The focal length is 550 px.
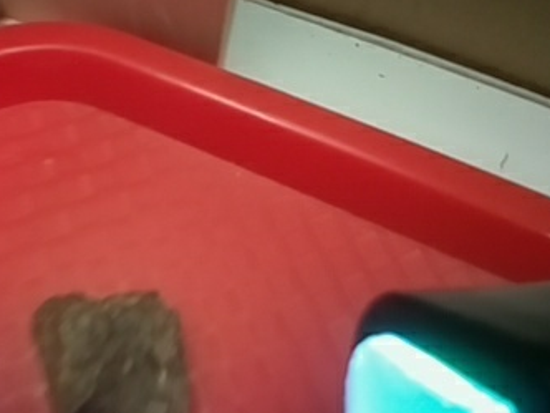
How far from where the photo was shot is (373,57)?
18.0cm

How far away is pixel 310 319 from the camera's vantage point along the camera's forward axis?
141 mm

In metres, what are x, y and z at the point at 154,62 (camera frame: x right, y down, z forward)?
(-0.031, -0.038, 0.142)

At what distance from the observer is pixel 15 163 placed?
14.0 cm

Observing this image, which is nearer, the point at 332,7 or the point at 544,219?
the point at 544,219

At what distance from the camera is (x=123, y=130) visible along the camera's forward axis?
0.15 metres

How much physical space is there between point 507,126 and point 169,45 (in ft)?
0.35

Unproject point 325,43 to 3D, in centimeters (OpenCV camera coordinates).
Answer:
(1.7, -5.2, 17.8)

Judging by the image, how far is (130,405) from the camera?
107 millimetres

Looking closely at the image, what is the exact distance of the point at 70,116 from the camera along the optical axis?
0.485ft

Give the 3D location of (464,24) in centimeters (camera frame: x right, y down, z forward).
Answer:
(5.7, -5.5, 17.2)

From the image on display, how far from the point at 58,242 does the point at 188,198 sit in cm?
3.6

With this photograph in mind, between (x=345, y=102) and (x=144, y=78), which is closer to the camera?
(x=144, y=78)

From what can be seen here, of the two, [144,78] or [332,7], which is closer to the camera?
[144,78]

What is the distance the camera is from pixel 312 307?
14.2cm

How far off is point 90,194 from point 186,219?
0.088 ft

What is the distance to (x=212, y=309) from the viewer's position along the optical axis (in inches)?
5.40

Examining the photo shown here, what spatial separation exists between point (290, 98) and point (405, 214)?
41 millimetres

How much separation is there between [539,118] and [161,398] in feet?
0.47

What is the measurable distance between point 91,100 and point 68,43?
1.7cm

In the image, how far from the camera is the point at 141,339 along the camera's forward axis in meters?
0.11
